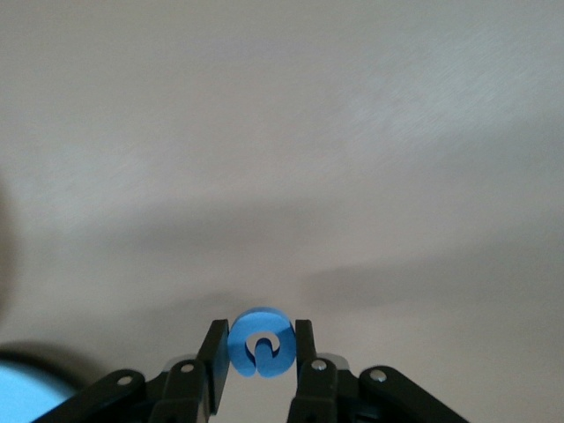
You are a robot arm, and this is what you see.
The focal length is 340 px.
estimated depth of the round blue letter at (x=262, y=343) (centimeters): 15
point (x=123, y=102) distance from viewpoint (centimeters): 21
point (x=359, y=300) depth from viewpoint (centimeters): 22
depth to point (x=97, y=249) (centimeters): 23
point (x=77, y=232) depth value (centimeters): 22
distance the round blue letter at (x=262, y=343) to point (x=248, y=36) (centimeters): 17
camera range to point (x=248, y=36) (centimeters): 20
